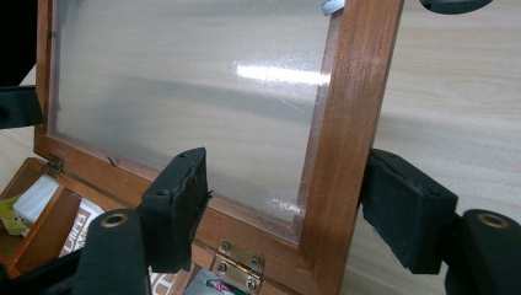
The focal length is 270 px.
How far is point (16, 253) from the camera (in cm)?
17.4
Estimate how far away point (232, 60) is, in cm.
25.6
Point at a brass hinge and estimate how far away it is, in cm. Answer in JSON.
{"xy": [237, 264], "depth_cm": 11.9}
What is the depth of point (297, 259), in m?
0.11
